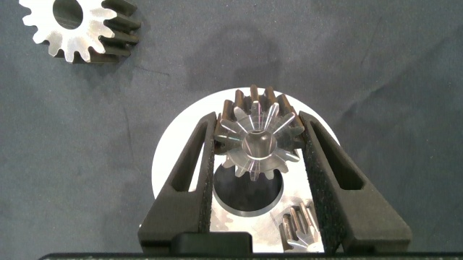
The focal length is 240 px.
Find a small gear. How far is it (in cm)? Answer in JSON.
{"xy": [257, 136], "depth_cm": 10.6}
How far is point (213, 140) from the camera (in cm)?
10.4
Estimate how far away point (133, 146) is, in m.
0.171
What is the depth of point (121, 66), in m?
0.156
